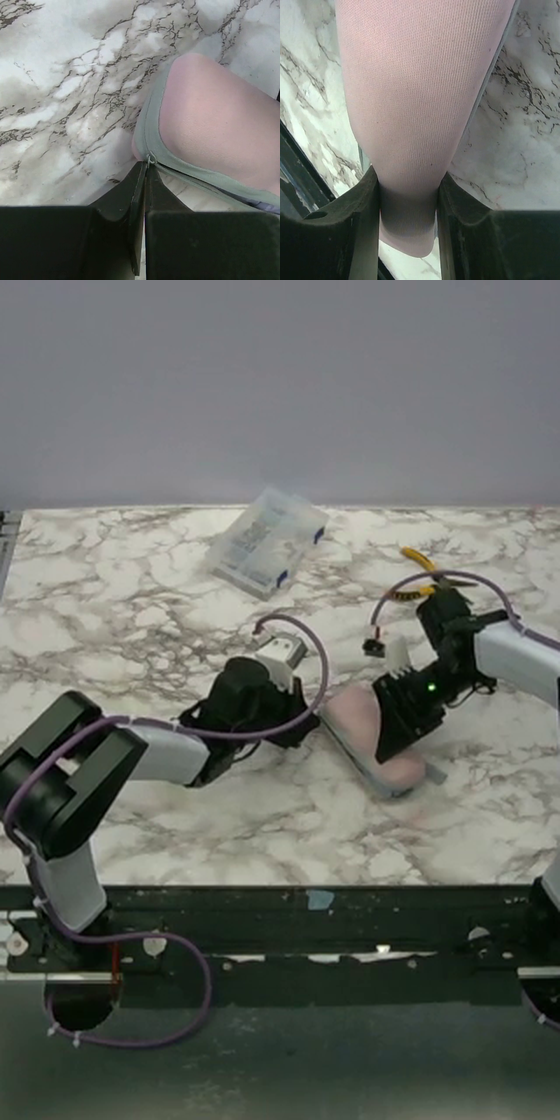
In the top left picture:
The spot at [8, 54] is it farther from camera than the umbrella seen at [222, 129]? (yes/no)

Yes

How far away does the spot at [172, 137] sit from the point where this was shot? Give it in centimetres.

About 12.4 cm

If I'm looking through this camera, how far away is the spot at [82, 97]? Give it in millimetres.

About 168 mm

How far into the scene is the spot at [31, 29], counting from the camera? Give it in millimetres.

About 163 mm

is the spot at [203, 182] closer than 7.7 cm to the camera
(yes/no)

No

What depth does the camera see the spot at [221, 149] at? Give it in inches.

About 5.1 in

